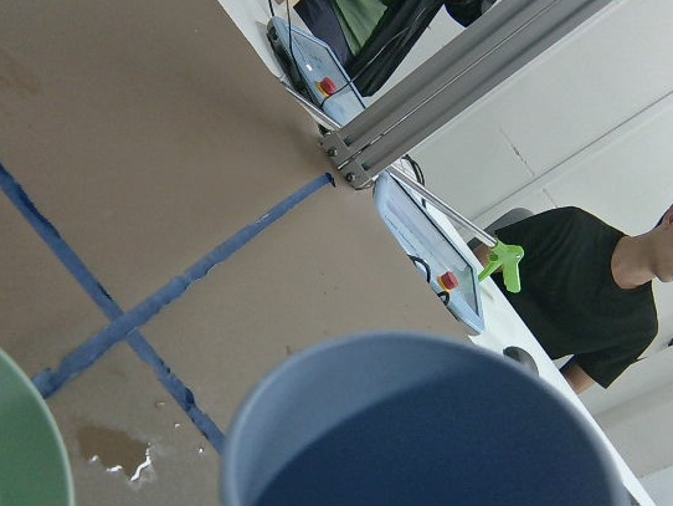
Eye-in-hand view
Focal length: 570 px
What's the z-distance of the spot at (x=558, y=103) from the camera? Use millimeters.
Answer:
2325 millimeters
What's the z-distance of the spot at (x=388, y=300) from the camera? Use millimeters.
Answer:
541 millimeters
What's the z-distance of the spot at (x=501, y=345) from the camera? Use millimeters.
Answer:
1113 millimeters
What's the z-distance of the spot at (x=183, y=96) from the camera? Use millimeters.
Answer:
443 millimeters
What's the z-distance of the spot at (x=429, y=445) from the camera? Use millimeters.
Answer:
150 millimeters
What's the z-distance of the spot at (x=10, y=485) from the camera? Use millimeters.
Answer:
171 millimeters
